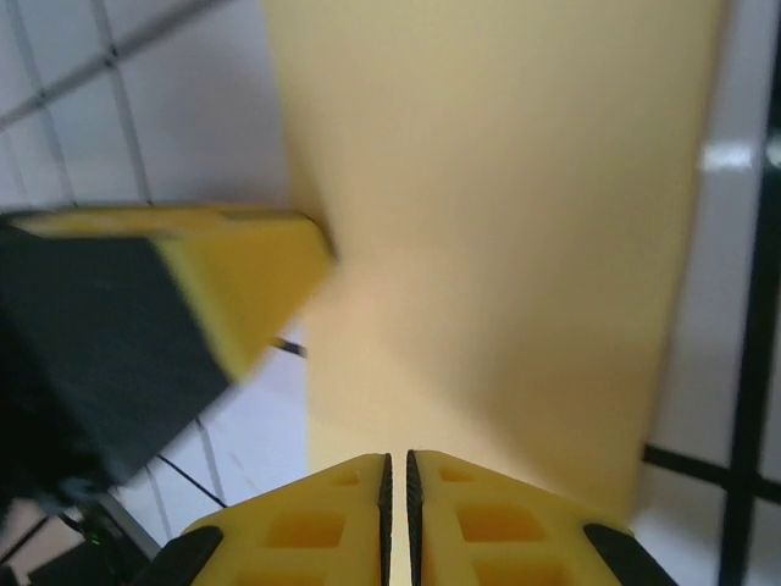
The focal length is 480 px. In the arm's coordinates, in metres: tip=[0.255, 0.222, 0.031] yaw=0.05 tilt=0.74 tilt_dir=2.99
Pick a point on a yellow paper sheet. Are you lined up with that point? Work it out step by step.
Yellow paper sheet: pixel (492, 153)
Where the gripper would land, going straight down: (472, 421)
Error right in the picture ≈ 0.003 m
Error up in the picture ≈ 0.059 m
Picture right, in the arm's axes = (cos(yaw), sin(yaw)) = (cos(0.05), sin(0.05)) = (0.999, 0.050)
Picture up, in the arm's axes = (-sin(yaw), cos(yaw)) = (-0.050, 0.999)
Move = error right * picture right + error up * picture up = 0.003 * (0.999, 0.050) + 0.059 * (-0.050, 0.999) = (0.000, 0.059) m
Goal = tip + move = (0.255, 0.222) + (0.000, 0.059) = (0.255, 0.281) m
Length of the move = sqrt(0.000^2 + 0.059^2) = 0.059 m
Lined up (within 0.02 m)? 0.059 >= 0.02, so no
